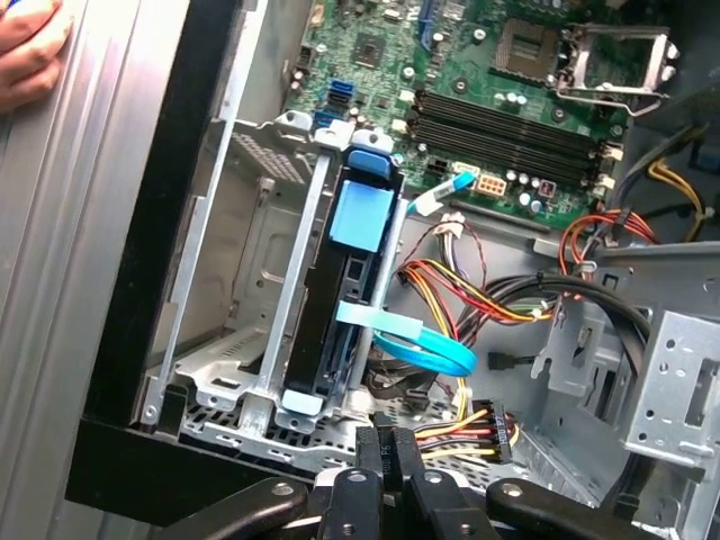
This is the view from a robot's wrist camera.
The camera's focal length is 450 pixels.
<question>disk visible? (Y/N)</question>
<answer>Y</answer>
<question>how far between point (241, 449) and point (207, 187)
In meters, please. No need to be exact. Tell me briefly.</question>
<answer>They're about 0.11 m apart.</answer>
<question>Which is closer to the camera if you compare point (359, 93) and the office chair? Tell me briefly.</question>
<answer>I can't spot any office chair.</answer>
